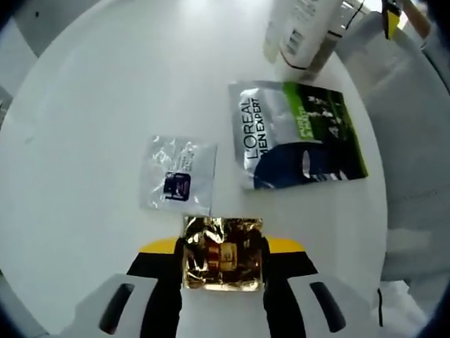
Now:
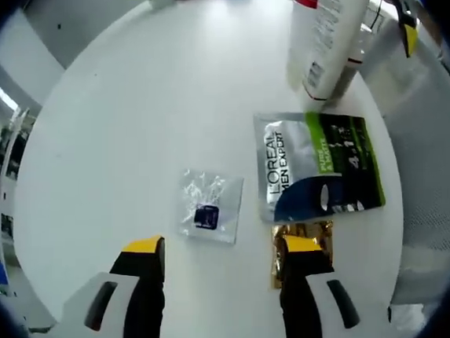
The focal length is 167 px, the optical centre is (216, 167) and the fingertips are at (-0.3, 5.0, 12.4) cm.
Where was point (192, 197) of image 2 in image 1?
[162, 165]
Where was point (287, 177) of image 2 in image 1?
[265, 141]
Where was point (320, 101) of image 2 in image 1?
[299, 70]
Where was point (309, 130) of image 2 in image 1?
[287, 99]
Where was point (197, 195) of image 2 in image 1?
[167, 162]
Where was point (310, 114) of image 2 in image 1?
[288, 84]
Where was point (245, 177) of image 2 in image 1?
[219, 142]
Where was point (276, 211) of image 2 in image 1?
[255, 177]
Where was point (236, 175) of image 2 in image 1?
[210, 141]
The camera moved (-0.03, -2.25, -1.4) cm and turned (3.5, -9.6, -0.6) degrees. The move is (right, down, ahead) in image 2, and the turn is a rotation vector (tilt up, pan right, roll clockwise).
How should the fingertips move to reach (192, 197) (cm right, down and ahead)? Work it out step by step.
Same point in image 1: (162, 165)
Lens distortion: small
Corrected for the turn = (162, 165) rotated by (-3.5, 9.6, 0.6) degrees = (192, 175)
Parallax in y = 175 − 197 = -22 px
Pixels from centre = 175 − 167 = 8 px
Depth = (focal length × move down − pixels from centre × move ahead) / parallax = (167 × (-2.25) − 8 × (-1.4)) / (-22) = (-375.75 − (-11.2)) / (-22) = -364.55 / (-22) = 16.6 cm
Right of the camera = (x − centre x) × depth / focal length = (192 − 216) × 16.6 / 167 = -2.4 cm
Down from the camera = (y − centre y) × depth / focal length = (197 − 167) × 16.6 / 167 = 3.0 cm
Offset = (right, down, depth) − fingertips = (-2.4, 3.0, 16.6) − (-0.3, 5.0, 12.4) = (-2.1, -2.0, 4.2) cm
Between the fingers? no
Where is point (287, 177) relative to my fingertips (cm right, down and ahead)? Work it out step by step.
Same point in image 1: (265, 141)
Lens distortion: small
Corrected for the turn = (265, 141) rotated by (-3.5, 9.6, 0.6) degrees = (297, 151)
Parallax in y = 151 − 177 = -26 px
Pixels from centre = 151 − 167 = -16 px
Depth = (focal length × move down − pixels from centre × move ahead) / parallax = (167 × (-2.25) − (-16) × (-1.4)) / (-26) = (-375.75 − 22.4) / (-26) = -398.15 / (-26) = 15.3 cm
Right of the camera ≈ 7.0 cm
Down from the camera ≈ 0.9 cm
Offset = (right, down, depth) − fingertips = (7.0, 0.9, 15.3) − (-0.3, 5.0, 12.4) = (7.3, -4.1, 2.9) cm
Between the fingers? no
